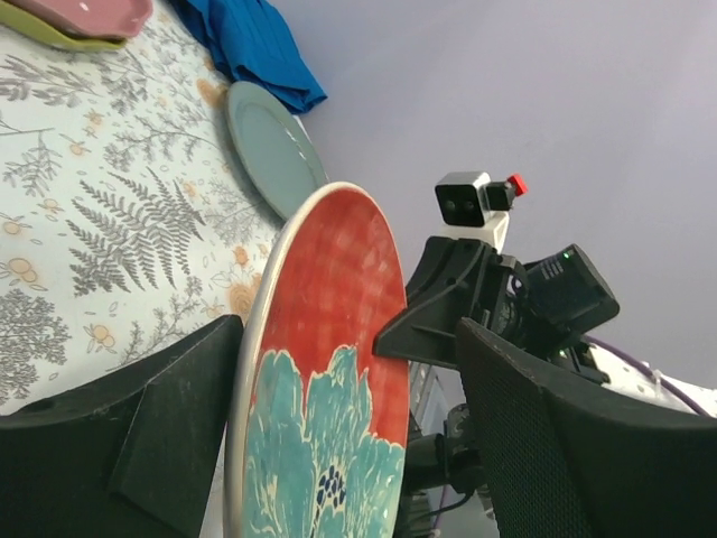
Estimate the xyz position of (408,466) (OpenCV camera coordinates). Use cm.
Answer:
(7.3, 24.0, 54.3)

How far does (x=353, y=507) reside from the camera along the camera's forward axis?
0.784ft

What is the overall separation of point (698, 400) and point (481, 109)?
19.27 inches

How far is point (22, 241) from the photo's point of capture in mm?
259

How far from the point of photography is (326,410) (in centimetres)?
22.1

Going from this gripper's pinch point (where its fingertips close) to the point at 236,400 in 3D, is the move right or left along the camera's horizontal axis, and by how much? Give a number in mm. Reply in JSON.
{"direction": "left", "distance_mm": 30}

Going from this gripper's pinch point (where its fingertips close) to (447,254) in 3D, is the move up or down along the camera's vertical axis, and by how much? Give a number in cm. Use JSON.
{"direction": "up", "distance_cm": 3.2}

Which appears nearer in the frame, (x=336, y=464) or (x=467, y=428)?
(x=336, y=464)

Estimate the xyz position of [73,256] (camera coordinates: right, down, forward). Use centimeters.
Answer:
(-18.0, -1.1, 28.4)

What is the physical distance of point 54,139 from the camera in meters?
0.305

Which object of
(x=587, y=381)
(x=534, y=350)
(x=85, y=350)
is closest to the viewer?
(x=587, y=381)

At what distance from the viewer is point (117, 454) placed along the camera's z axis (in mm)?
72

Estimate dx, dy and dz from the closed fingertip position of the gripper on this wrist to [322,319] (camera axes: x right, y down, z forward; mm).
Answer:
(-12, 5, 69)

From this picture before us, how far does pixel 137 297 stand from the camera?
1.039 ft

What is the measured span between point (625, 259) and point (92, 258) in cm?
70.8

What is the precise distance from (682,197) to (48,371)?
2.535 feet

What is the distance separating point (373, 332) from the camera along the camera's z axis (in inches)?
11.27

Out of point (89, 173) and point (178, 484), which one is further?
point (89, 173)

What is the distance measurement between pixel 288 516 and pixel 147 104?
0.382 meters

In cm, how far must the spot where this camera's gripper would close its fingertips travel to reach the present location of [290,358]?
4.6

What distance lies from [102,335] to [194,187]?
0.186m

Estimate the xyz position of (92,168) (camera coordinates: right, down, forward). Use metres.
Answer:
(-0.192, -0.078, 0.325)

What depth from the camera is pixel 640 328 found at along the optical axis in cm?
69.2

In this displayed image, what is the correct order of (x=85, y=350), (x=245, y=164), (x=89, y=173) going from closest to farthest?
(x=85, y=350), (x=89, y=173), (x=245, y=164)

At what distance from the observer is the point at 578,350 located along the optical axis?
0.427 meters

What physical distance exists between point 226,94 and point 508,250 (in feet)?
1.606

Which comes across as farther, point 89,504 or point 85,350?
point 85,350
